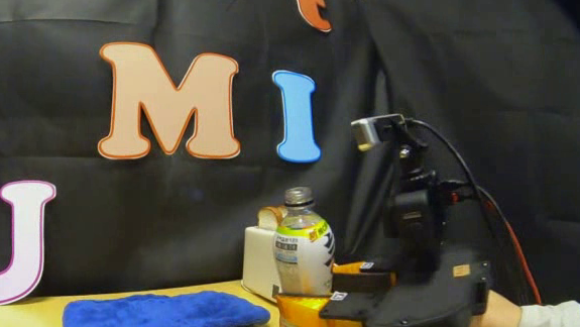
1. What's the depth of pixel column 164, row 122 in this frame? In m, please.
about 0.713 m
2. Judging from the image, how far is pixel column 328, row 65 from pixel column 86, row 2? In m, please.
about 0.844 m
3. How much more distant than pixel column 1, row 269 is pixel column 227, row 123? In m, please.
about 0.400 m
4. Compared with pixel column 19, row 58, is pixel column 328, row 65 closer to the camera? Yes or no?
no
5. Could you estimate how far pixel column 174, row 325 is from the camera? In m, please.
about 0.398 m
